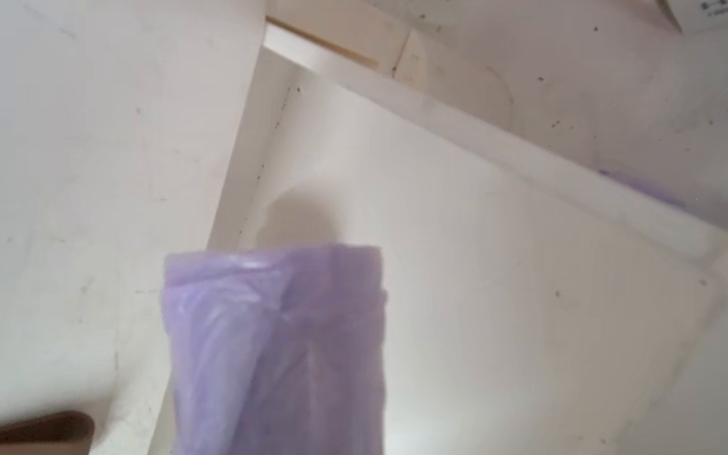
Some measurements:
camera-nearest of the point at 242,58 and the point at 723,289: the point at 723,289
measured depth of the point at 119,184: 11.3 centimetres
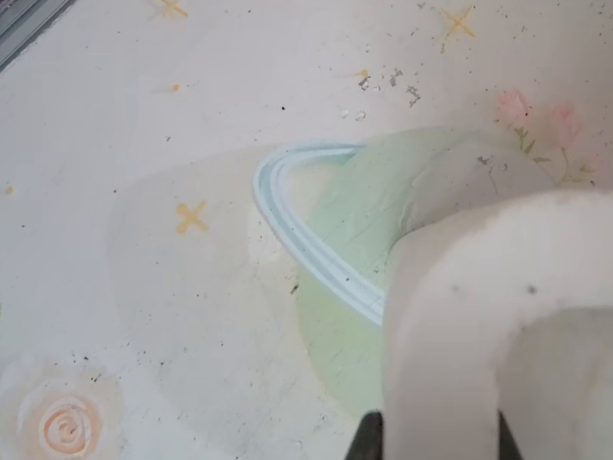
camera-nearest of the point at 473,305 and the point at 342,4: the point at 473,305
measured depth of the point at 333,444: 33.8 centimetres
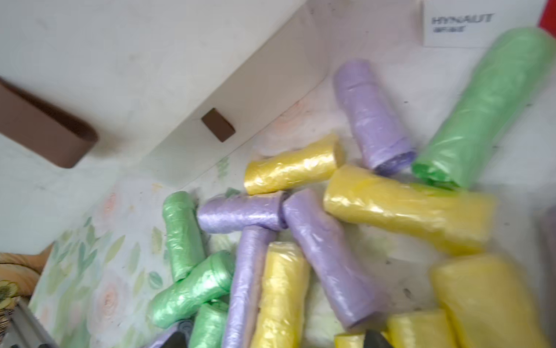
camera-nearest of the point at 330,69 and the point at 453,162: the point at 453,162
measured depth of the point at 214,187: 31.3 centimetres
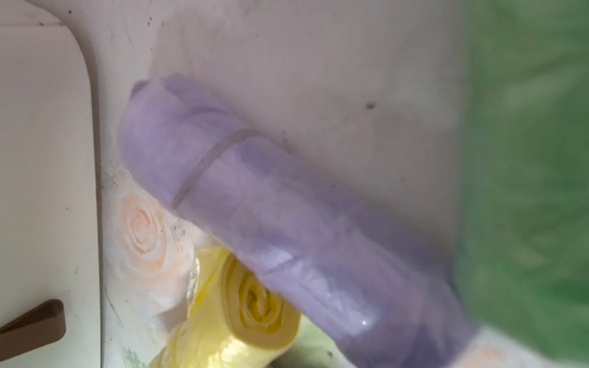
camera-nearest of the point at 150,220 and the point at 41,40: the point at 41,40
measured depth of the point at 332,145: 10.5 centimetres
